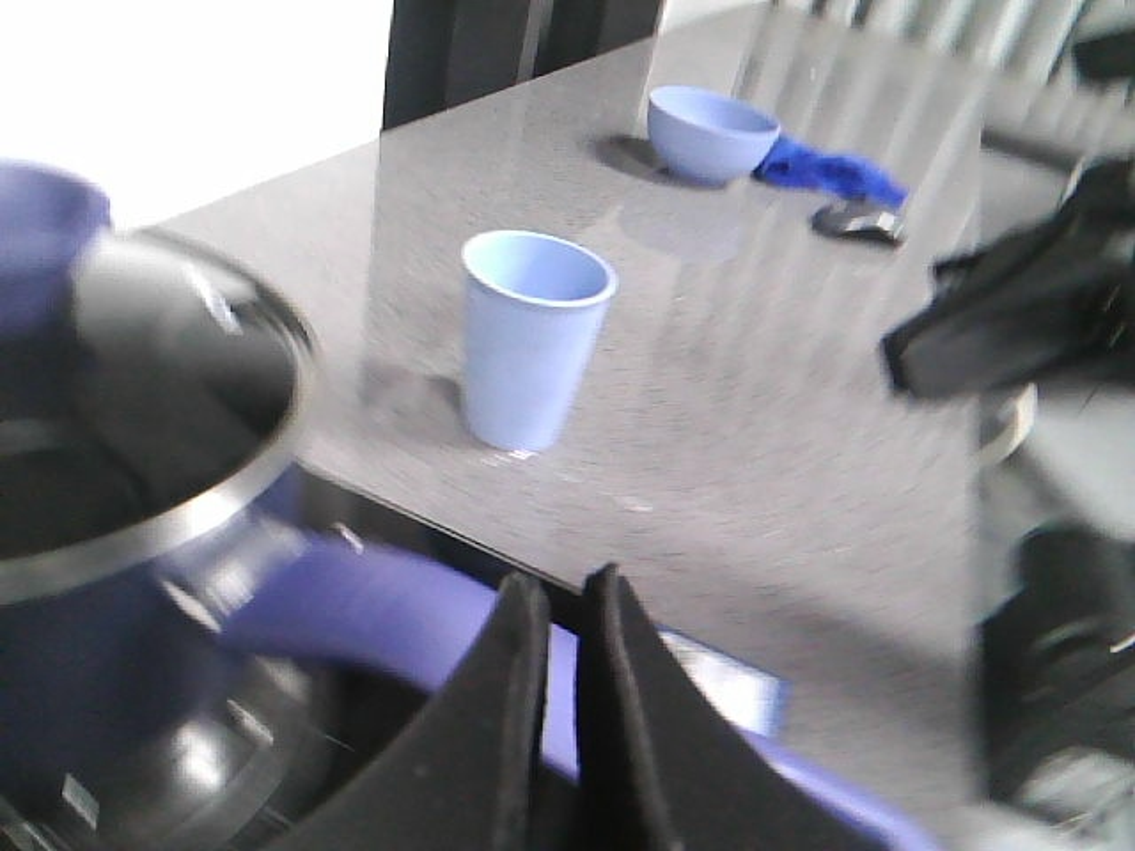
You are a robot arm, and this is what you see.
Give the 3D distance separating the pale blue cup @ (529, 367) and the blue bowl @ (712, 137). Use cm. Roughly is fine.
About 51 centimeters
What would a ruler say the pale blue cup @ (529, 367) is, lengthwise (cm)? Roughly is fine.
About 12 centimeters
Determine the physical width of the blue bowl @ (712, 137). Use cm. Roughly is fine.
About 13 centimeters
Depth of the blue bowl @ (712, 137) from the viewer (cm)? Roughly is fine.
About 88 centimeters
Edge to edge, how wide is the pale blue cup @ (529, 367) (cm)? Roughly is fine.
About 7 centimeters
